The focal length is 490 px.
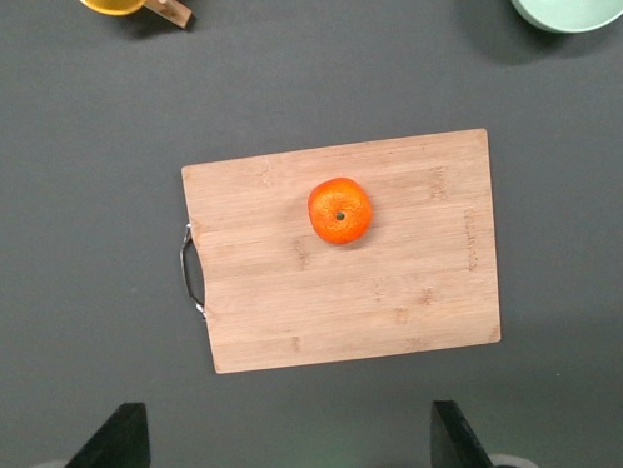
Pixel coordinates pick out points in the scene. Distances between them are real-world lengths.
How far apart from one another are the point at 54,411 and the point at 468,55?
0.632 meters

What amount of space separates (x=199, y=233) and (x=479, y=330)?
33.4 cm

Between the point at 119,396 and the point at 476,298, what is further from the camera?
the point at 119,396

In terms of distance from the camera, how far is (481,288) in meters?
0.537

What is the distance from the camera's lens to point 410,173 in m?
0.523

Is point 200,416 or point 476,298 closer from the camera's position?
point 476,298

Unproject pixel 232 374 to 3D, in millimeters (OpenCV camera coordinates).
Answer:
(-94, 167, 572)

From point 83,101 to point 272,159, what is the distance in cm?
21.8

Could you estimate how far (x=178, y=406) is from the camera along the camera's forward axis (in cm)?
57.9

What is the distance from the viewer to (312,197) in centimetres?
49.0

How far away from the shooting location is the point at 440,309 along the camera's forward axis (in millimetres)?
542

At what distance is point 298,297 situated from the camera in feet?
1.791

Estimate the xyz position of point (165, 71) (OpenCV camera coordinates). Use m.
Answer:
(-0.158, -0.175, 0.532)

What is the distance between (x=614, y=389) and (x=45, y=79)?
29.21 inches

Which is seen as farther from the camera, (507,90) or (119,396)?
(119,396)

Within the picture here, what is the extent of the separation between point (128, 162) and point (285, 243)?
0.198 m

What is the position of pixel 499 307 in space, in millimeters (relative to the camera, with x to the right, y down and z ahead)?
(217, 85, 552)

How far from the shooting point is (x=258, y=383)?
1.877 feet

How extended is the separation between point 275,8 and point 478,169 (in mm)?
276

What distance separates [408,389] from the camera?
0.568 m

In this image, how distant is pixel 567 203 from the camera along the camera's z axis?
0.536 metres
